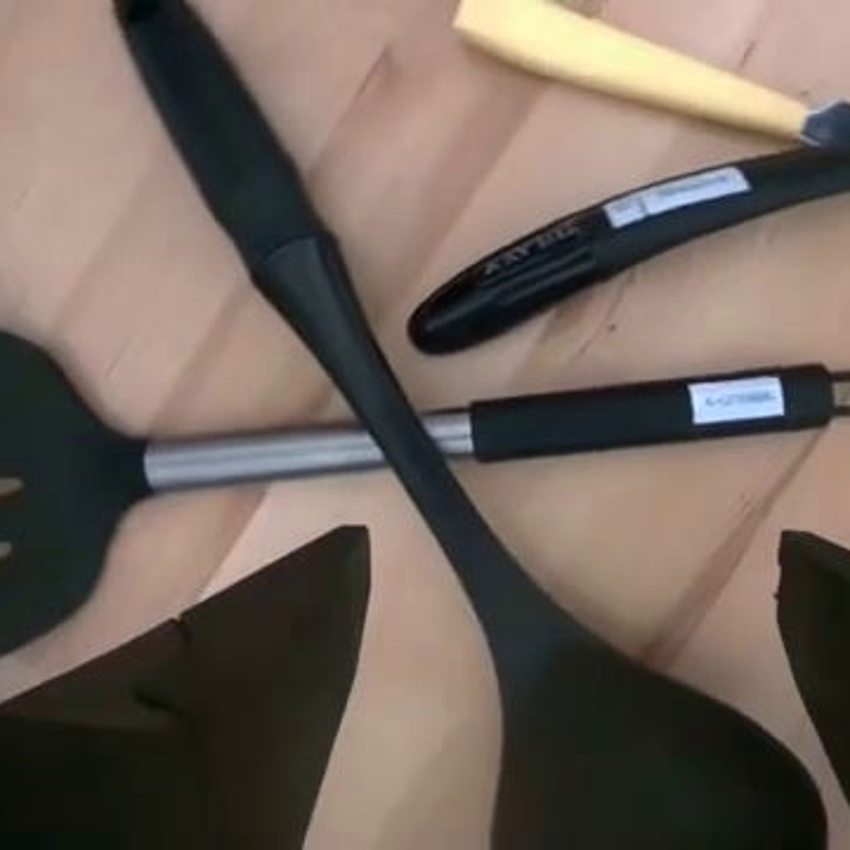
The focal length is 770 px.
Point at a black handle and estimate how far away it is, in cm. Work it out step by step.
Location: (766, 400)
Opposite edges: (674, 381), (680, 439)
Span in pixels = √((680 - 674)² + (439 - 381)²) = 58 px
True span ≈ 1.8 cm
Distance from the camera = focal length · true span / span in pixels = 770 · 1.8 / 58 = 23.9 cm
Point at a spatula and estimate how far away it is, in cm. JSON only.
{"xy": [641, 768], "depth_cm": 21.9}
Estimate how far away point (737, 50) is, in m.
0.236
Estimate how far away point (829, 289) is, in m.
0.238
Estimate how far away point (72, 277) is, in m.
0.249
